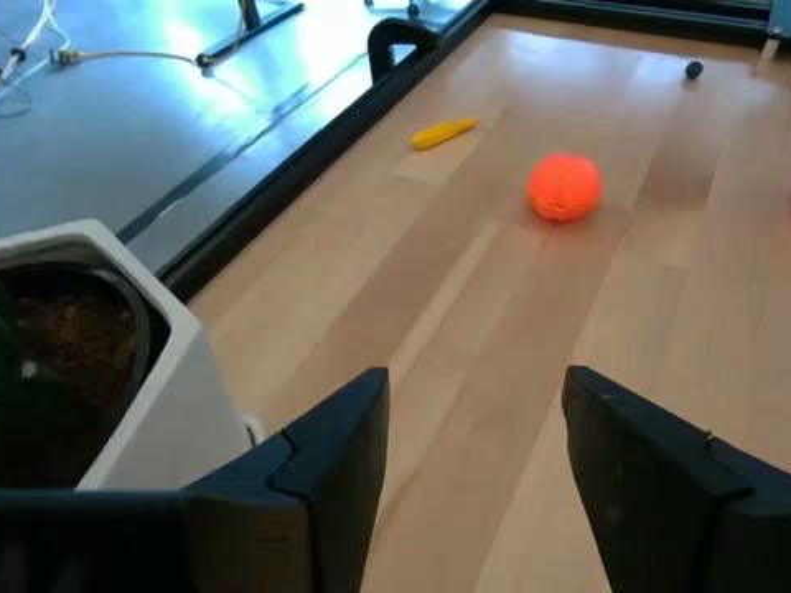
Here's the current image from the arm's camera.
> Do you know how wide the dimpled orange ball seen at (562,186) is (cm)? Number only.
5.1
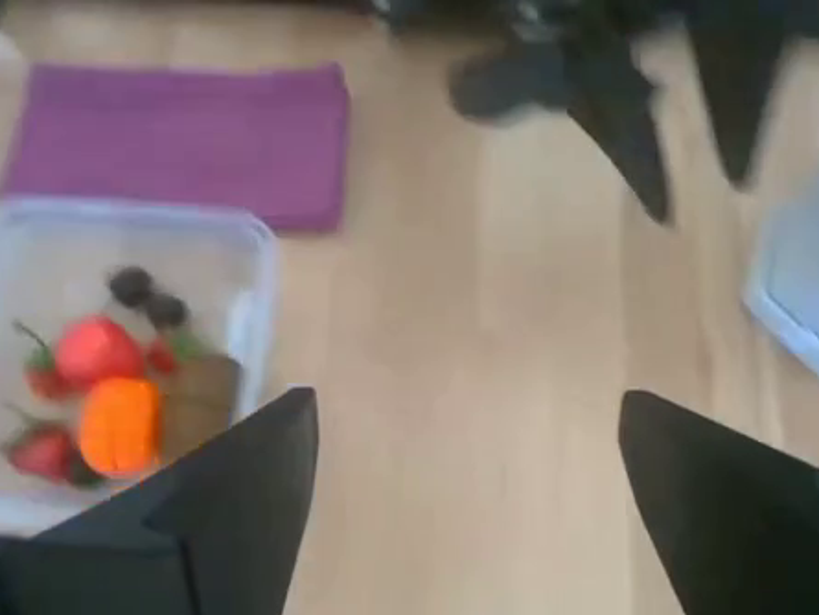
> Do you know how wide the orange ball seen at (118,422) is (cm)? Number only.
4.0
